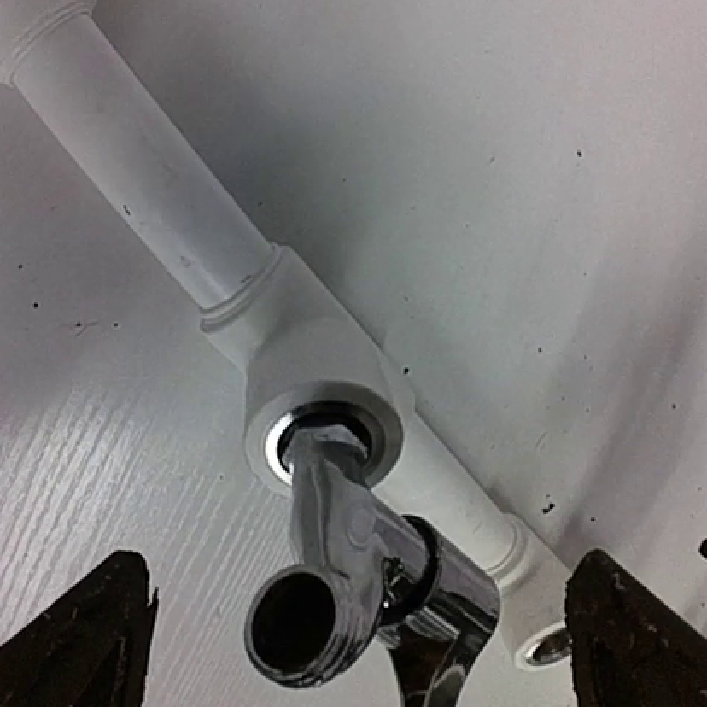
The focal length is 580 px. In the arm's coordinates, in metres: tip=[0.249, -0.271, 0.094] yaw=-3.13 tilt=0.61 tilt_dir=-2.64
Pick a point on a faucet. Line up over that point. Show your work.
Faucet: at (376, 574)
Going straight down, the gripper lands at: (366, 580)
Offset right in the image ≈ 0.001 m
Offset up in the image ≈ 0.002 m
Image right, in the arm's axes = (cos(yaw), sin(yaw)) = (cos(-3.13), sin(-3.13)) = (-1.000, -0.012)
Image up, in the arm's axes = (-sin(yaw), cos(yaw)) = (0.012, -1.000)
Move = offset right × image right + offset up × image up = 0.001 × (-1.000, -0.012) + 0.002 × (0.012, -1.000) = (-0.001, -0.002) m
Goal = tip + move = (0.249, -0.271) + (-0.001, -0.002) = (0.248, -0.273) m
Distance to move = √((-0.001)² + (-0.002)²) = 0.002 m
Lined up already (within 0.02 m)? 0.002 < 0.02, so yes
